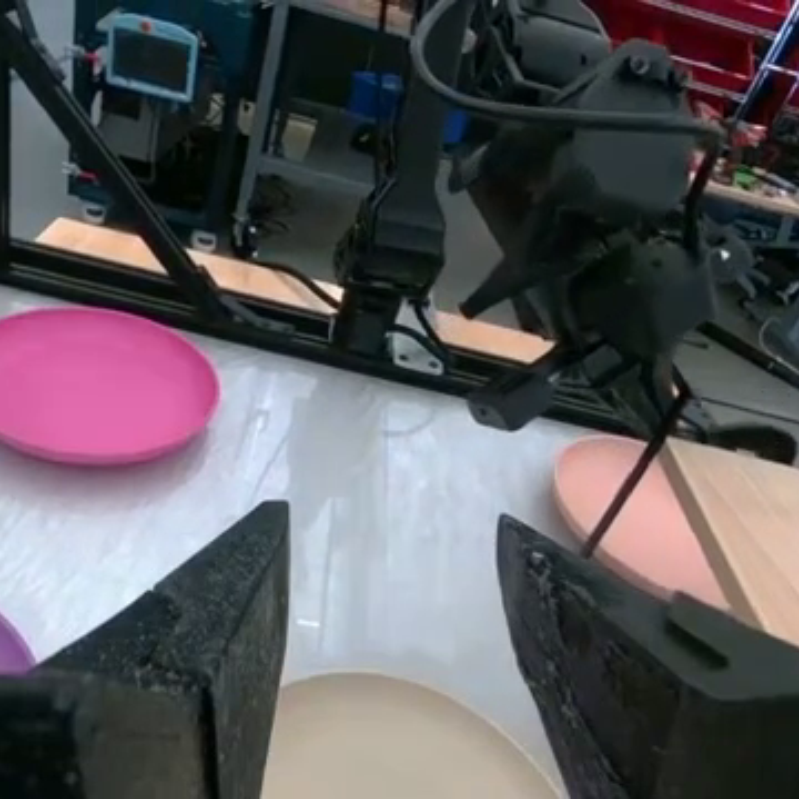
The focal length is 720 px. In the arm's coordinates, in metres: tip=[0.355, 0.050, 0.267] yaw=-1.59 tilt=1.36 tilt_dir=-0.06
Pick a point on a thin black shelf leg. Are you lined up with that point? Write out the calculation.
Thin black shelf leg: pixel (633, 478)
Where the gripper would land if lowered vertically: below the picture
Error right in the picture ≈ 0.225 m
Error up in the picture ≈ 0.270 m
Picture right, in the arm's axes = (cos(yaw), sin(yaw)) = (cos(-1.59), sin(-1.59)) = (-0.019, -1.000)
Picture up, in the arm's axes = (-sin(yaw), cos(yaw)) = (1.000, -0.019)
Move = error right × picture right + error up × picture up = 0.225 × (-0.019, -1.000) + 0.270 × (1.000, -0.019) = (0.266, -0.230) m
Target = tip + move = (0.355, 0.050) + (0.266, -0.230) = (0.621, -0.180) m
Distance to move = √(0.266² + (-0.230)²) = 0.352 m
Lined up (within 0.02 m)? 0.352 ≥ 0.02, so no
